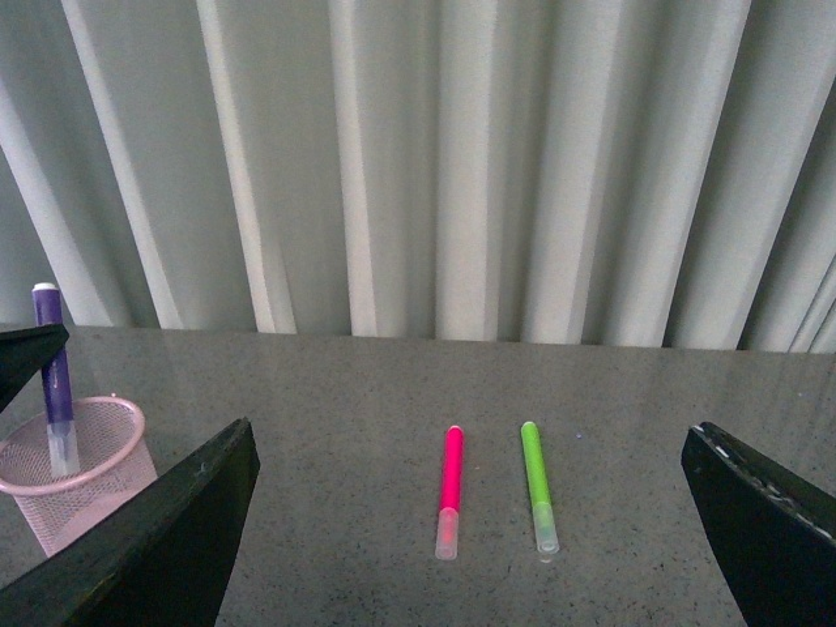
[request] The pink cup: how do the jaws need to move on all three axes to get there?
a: 20.7 centimeters right; 17.5 centimeters up; 14.4 centimeters forward
b: 20.7 centimeters left; 17.5 centimeters up; 14.4 centimeters forward
c: 20.7 centimeters left; 17.5 centimeters down; 14.4 centimeters forward
d: 20.7 centimeters right; 17.5 centimeters down; 14.4 centimeters forward
[reply] c: 20.7 centimeters left; 17.5 centimeters down; 14.4 centimeters forward
[request] Compute the displacement from the fingertips to the green marker in the end-effector frame.
a: 8.7 centimeters right; 26.2 centimeters down; 22.5 centimeters forward
b: 8.7 centimeters left; 26.2 centimeters down; 22.5 centimeters forward
c: 8.7 centimeters left; 26.2 centimeters up; 22.5 centimeters forward
d: 8.7 centimeters right; 26.2 centimeters up; 22.5 centimeters forward
[reply] a: 8.7 centimeters right; 26.2 centimeters down; 22.5 centimeters forward
[request] Moving forward 40 centimeters along where it's aimed, does the hand stay short of the pink pen?
a: No
b: Yes
[reply] a: No
[request] need the TCP aimed at the pink pen, camera frame up or down?
a: up
b: down
[reply] b: down
